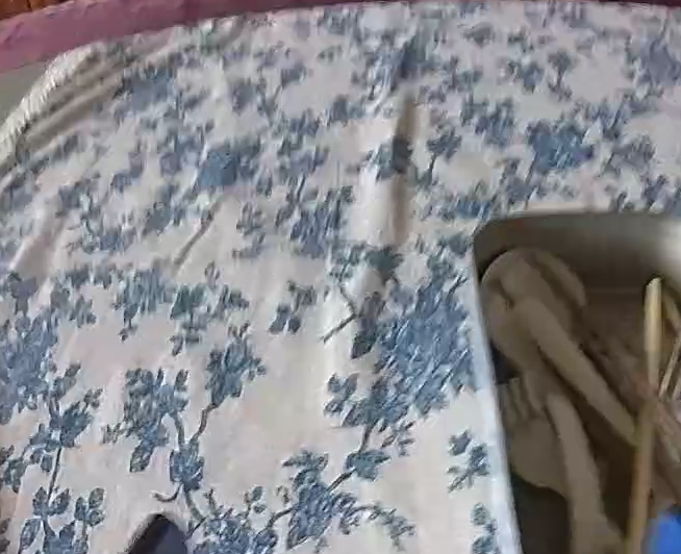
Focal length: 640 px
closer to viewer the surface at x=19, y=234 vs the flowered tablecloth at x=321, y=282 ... The flowered tablecloth at x=321, y=282
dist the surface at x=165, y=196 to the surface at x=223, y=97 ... 133 millimetres
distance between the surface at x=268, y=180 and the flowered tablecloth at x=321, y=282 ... 109 millimetres
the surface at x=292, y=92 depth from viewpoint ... 513 millimetres
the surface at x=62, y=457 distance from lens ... 289 millimetres
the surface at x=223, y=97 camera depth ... 520 millimetres
